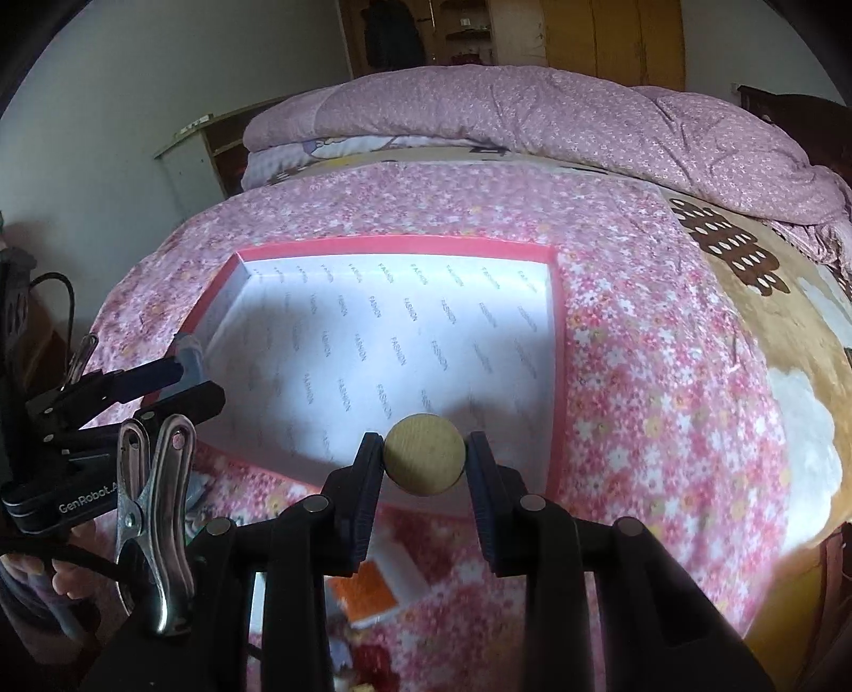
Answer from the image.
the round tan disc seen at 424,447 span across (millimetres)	28
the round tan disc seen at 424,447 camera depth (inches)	4.3
